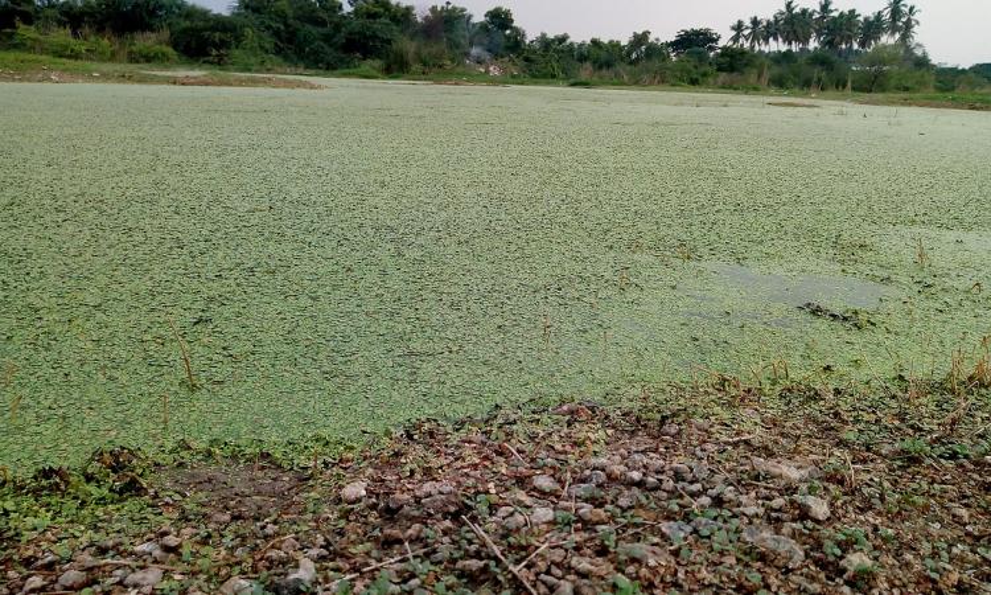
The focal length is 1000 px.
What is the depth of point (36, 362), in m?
3.160
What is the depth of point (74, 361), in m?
3.184
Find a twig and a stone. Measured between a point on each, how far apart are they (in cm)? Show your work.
Twig: pixel (379, 566), depth ≈ 212.8 cm
Stone: pixel (776, 546), depth ≈ 217.9 cm
Difference across the image ≈ 85.6 cm
Depth difference = 217.9 − 212.8 = 5.1 cm
Distance = √(difference across the image² + depth difference²) = √(85.6² + 5.1²) = 85.8 cm
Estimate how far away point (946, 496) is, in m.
2.412
